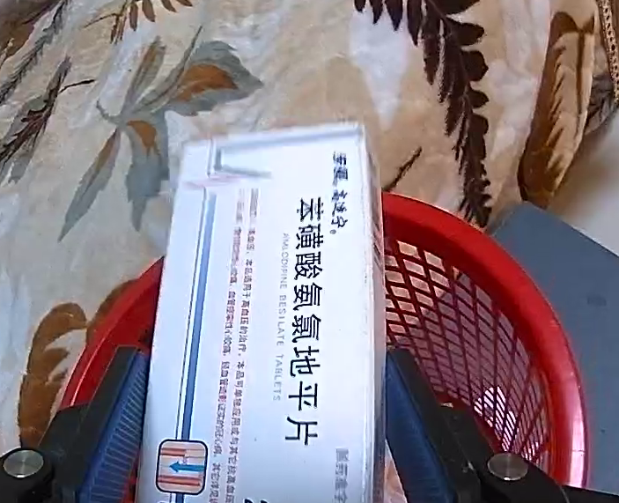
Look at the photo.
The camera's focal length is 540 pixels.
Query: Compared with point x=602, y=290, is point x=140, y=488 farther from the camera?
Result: no
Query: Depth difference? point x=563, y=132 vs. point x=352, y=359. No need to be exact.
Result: about 0.25 m
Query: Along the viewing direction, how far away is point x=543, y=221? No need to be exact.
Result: about 0.37 m
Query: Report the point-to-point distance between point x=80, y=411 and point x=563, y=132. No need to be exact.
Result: about 0.37 m
